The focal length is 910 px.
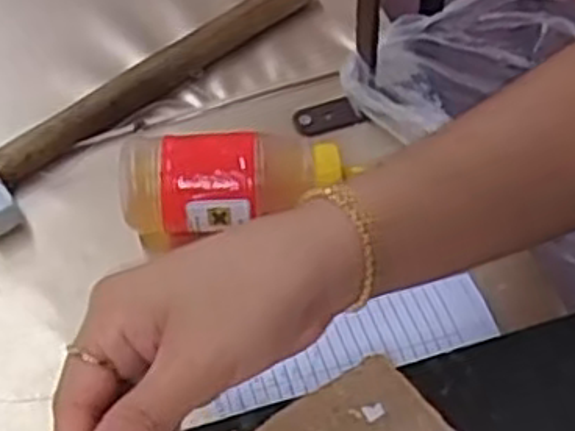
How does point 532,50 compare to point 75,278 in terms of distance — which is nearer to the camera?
point 75,278

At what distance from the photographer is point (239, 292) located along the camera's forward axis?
1.033 feet

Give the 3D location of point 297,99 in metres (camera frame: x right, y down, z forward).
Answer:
(0.006, -0.069, 0.537)

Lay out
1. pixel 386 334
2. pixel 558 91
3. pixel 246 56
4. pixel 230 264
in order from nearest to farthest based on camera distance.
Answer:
pixel 230 264
pixel 558 91
pixel 386 334
pixel 246 56

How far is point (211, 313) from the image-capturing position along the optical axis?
313mm

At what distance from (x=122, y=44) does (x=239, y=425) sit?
0.286 m

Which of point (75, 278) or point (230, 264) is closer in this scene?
point (230, 264)

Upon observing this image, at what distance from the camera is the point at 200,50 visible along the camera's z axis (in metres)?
0.543

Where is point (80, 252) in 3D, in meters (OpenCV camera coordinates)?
(-0.110, 0.020, 0.476)

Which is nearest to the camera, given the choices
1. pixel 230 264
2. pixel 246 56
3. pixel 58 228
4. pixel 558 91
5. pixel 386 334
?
pixel 230 264

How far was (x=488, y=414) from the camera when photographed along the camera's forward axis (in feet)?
1.296

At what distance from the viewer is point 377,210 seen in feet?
1.118

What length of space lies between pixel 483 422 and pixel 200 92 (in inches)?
10.14

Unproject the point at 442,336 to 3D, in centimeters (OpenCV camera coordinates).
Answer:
(7.3, 5.8, 44.4)

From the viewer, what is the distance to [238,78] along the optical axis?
0.548 meters

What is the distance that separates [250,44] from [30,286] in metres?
0.207

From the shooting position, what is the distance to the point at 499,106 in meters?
0.393

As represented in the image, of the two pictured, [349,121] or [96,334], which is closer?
[96,334]

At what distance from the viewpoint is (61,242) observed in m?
0.480

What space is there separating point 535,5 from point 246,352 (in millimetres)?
372

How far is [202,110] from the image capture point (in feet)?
1.759

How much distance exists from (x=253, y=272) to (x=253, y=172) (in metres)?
0.140

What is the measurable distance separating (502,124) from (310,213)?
3.77 inches
